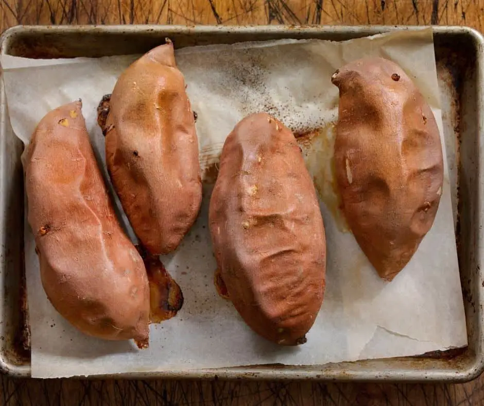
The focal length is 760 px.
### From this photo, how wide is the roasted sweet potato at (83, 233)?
5.6 centimetres

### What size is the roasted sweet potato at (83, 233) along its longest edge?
15.4 centimetres

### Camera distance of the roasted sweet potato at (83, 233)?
49.9 centimetres

